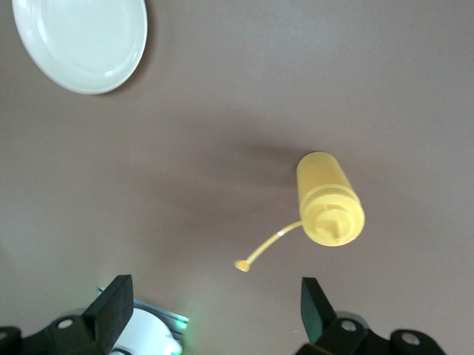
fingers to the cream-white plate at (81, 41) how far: The gap is 43.2 cm.
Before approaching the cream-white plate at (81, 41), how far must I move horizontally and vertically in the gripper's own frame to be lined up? You'd move 22.0 cm left and 23.3 cm up.
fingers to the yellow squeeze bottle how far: The gap is 16.1 cm.
